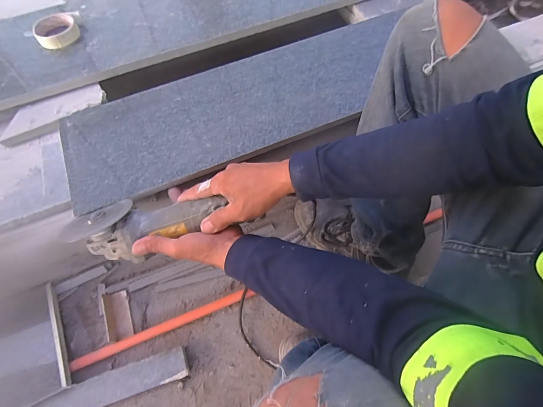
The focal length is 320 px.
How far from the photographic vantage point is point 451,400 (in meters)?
0.217

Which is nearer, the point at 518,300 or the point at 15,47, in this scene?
the point at 518,300

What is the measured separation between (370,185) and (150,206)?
0.398 meters

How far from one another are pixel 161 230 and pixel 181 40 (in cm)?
42.0

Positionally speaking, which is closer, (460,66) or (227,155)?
(460,66)

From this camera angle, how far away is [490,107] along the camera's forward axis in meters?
0.314

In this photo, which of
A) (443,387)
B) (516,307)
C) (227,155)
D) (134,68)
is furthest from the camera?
(134,68)

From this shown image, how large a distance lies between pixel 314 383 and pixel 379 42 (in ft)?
2.107

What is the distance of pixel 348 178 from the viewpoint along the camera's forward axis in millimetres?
384

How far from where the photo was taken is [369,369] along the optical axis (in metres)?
0.289

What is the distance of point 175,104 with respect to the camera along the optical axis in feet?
1.958

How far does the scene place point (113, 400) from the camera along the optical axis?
0.621 meters

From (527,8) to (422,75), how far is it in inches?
40.18

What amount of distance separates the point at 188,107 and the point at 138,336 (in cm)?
48.4

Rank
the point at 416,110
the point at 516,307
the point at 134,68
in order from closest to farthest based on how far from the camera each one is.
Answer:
the point at 516,307, the point at 416,110, the point at 134,68

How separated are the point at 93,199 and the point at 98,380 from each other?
0.385m

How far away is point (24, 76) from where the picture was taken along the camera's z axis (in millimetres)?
625

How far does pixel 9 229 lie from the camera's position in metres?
0.526

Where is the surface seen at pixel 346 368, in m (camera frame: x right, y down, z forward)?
(0.069, 0.152, 0.287)

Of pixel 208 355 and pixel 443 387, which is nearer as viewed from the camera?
pixel 443 387

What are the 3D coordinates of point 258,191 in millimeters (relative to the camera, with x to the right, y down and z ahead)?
(-17, -16, 416)

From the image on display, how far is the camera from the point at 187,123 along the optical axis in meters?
0.575

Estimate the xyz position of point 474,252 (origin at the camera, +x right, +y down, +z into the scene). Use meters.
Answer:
(0.236, 0.057, 0.364)
